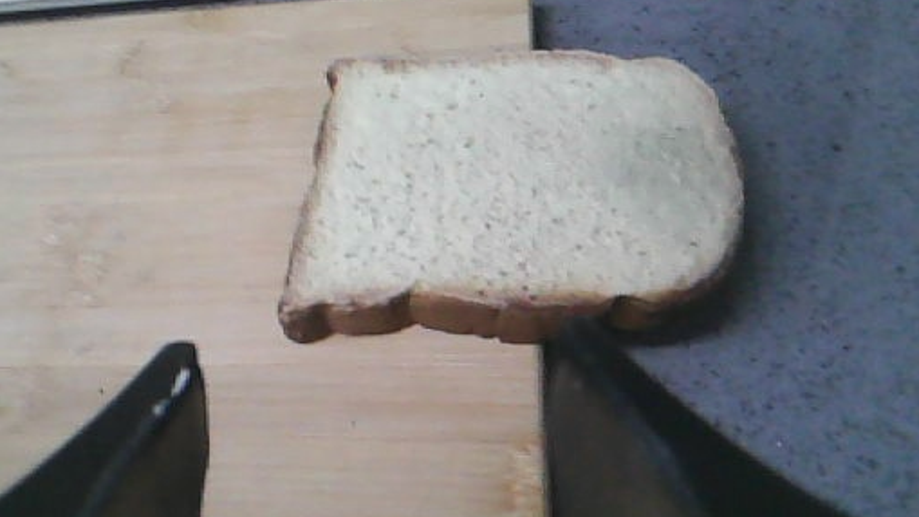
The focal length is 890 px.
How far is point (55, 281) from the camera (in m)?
0.315
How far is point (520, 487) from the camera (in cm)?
23.6
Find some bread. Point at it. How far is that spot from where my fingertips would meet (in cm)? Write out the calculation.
Where the fingertips would meet: pixel (389, 398), depth ≈ 11.7 cm
Bread: pixel (502, 194), depth ≈ 27.9 cm
Forward = object depth − fingertip depth = 27.9 − 11.7 = 16.2 cm
Right of the fingertips ≈ 4.0 cm
Down from the fingertips ≈ -1.9 cm
Distance = √(forward² + right² + down²) = √(16.2² + 4.0² + (-1.9)²) = 16.8 cm
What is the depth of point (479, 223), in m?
0.274
